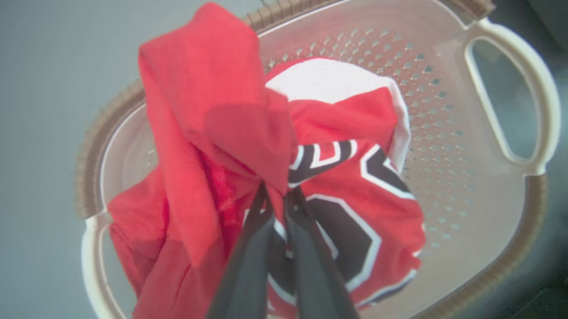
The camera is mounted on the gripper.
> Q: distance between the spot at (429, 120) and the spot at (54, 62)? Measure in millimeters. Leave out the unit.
449
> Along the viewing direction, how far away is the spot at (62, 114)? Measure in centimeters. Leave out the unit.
27.2
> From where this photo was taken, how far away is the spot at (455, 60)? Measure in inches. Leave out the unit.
6.4
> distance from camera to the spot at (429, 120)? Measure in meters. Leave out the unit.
0.191
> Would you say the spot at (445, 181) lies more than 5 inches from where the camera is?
yes
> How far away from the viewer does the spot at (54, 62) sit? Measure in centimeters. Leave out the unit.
26.4
